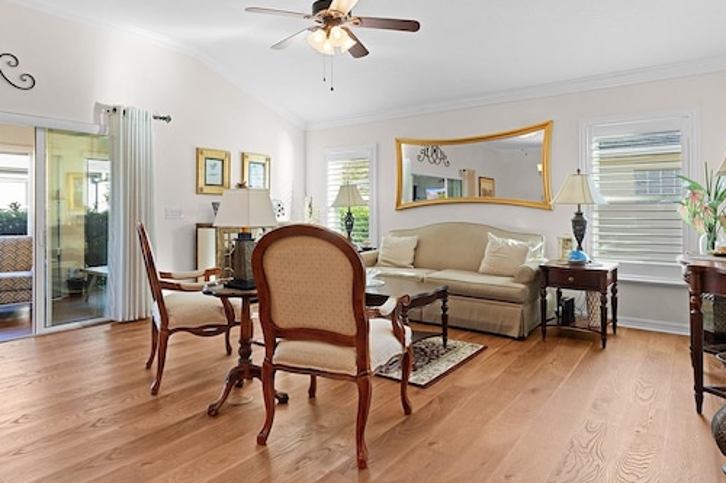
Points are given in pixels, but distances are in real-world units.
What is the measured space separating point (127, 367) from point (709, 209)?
466 centimetres

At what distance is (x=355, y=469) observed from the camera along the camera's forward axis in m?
2.21

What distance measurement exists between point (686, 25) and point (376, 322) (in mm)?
3520

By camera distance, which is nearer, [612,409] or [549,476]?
[549,476]

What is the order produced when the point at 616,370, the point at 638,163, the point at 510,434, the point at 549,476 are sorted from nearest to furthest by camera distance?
the point at 549,476
the point at 510,434
the point at 616,370
the point at 638,163

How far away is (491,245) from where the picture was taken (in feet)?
16.9

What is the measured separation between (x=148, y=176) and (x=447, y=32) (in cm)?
340

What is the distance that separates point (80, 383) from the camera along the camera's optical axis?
3.29 metres

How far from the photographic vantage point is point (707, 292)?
2722 millimetres

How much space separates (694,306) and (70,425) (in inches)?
143

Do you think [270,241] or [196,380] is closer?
[270,241]

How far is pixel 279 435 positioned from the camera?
2.55 metres

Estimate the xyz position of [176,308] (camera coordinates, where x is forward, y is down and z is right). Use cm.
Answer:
(322, 44, -125)

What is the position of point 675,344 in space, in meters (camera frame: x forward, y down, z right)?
(4.20, 0.88, 2.70)

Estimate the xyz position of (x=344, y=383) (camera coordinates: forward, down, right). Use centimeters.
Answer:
(333, 97, -13)

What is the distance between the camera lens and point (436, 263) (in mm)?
5704

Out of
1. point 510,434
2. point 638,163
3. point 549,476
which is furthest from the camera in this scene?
point 638,163

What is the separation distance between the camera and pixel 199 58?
564 centimetres

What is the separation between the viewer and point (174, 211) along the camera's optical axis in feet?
18.1

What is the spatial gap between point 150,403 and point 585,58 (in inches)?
183

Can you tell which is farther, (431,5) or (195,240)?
(195,240)

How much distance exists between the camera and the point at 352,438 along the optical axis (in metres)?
2.51

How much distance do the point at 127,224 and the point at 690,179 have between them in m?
5.49
